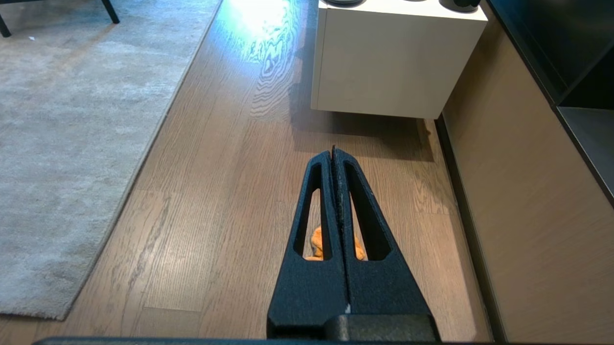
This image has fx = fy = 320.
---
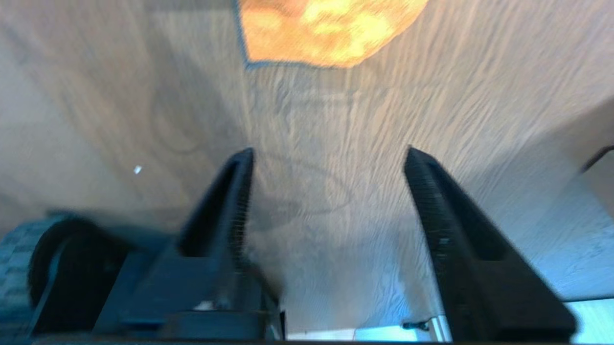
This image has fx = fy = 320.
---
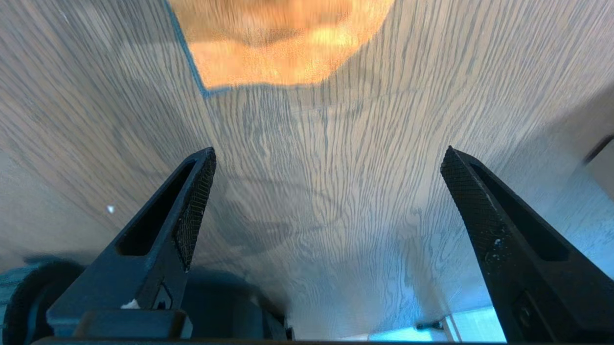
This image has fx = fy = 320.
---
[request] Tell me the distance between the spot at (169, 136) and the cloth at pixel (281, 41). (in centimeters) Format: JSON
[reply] {"value_cm": 13.6}
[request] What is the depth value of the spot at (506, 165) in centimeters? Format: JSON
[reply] {"value_cm": 40.0}
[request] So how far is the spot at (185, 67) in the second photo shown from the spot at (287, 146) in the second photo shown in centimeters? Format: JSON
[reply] {"value_cm": 13.7}
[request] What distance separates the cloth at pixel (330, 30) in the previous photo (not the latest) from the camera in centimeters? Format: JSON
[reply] {"value_cm": 24.7}
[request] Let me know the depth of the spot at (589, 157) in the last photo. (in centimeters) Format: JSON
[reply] {"value_cm": 41.5}
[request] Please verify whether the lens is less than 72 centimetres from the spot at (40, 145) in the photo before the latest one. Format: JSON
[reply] {"value": true}
